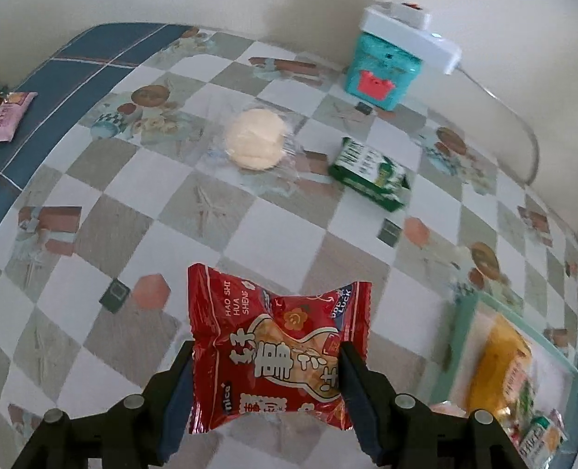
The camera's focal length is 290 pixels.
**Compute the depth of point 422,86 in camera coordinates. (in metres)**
0.339 m

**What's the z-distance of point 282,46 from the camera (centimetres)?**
36.0 cm

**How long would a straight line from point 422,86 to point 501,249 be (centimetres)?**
24.3 cm

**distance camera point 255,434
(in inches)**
6.5 in

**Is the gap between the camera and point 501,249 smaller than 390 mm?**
Yes

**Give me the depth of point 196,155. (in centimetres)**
25.4 cm

